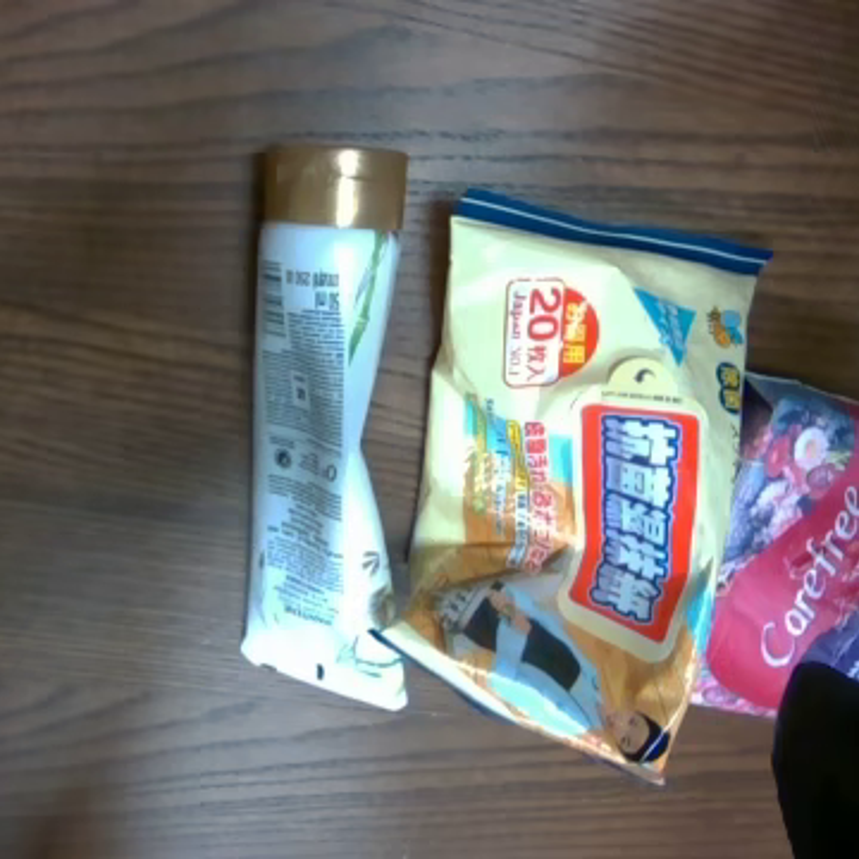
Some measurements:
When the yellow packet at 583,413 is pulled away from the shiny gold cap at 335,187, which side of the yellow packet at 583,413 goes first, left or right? right
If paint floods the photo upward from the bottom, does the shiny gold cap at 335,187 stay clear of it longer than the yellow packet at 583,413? yes
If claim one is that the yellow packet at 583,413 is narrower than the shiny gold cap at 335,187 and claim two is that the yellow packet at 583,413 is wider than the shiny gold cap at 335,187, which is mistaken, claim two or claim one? claim one
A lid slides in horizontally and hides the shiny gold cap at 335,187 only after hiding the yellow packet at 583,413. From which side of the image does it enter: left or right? right
